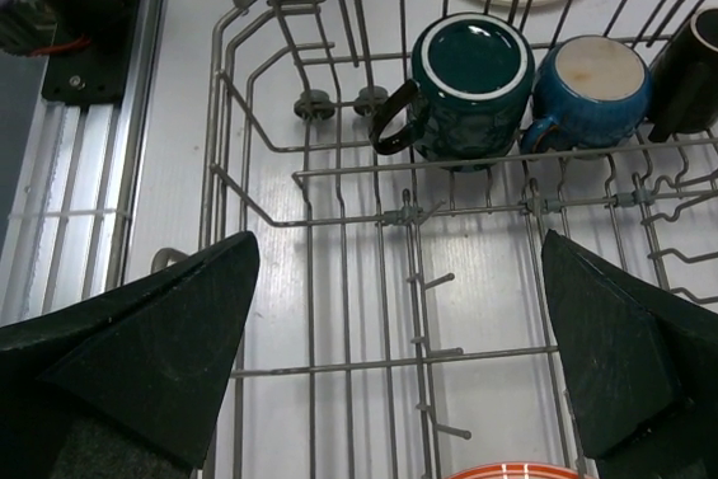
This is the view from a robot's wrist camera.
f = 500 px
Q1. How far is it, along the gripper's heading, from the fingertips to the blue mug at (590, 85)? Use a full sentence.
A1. The blue mug at (590, 85) lies ahead of the gripper tips, along the gripper axis, by 0.195 meters.

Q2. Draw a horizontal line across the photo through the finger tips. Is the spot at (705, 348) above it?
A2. No.

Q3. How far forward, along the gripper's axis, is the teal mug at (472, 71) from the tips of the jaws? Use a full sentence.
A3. The approach-axis offset between the TCP and the teal mug at (472, 71) is 0.184 meters.

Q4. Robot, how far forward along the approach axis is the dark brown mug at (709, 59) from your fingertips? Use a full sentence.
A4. The gripper's remaining advance to be level with the dark brown mug at (709, 59) is 0.207 meters.

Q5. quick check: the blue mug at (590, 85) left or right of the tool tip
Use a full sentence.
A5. In the photo, the blue mug at (590, 85) is found to the right of the gripper.

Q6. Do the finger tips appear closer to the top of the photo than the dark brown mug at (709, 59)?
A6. No.

